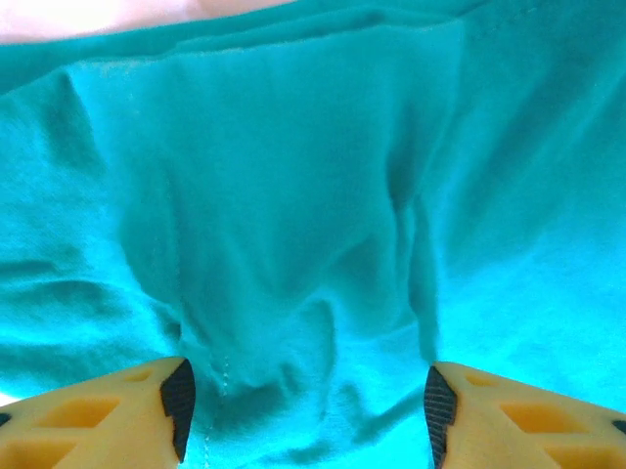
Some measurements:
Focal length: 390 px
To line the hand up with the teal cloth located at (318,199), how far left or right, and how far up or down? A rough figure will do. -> 0 cm to the right, then 4 cm up
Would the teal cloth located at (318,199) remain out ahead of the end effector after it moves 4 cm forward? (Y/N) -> N
